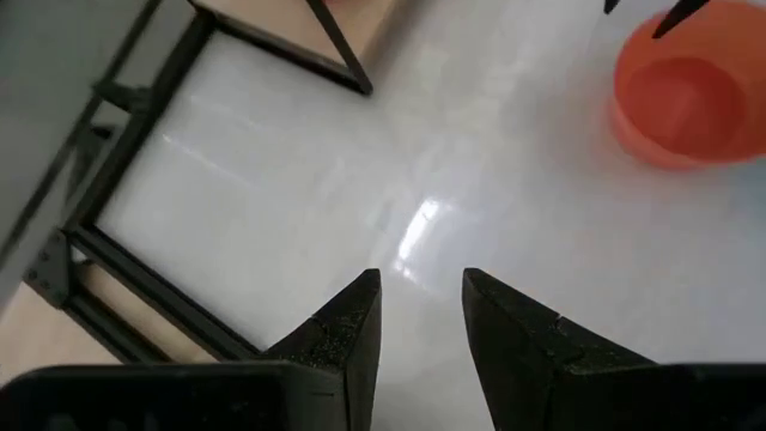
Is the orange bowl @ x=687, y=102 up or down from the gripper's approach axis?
It's up in the gripper's frame.
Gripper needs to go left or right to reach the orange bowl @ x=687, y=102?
Right, as far as I can tell.
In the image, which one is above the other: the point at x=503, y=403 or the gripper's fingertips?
In the image, the gripper's fingertips are above the point at x=503, y=403.
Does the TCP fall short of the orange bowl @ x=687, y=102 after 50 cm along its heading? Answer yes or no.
no
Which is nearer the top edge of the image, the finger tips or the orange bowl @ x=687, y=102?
The orange bowl @ x=687, y=102 is closer to the top edge than the finger tips.
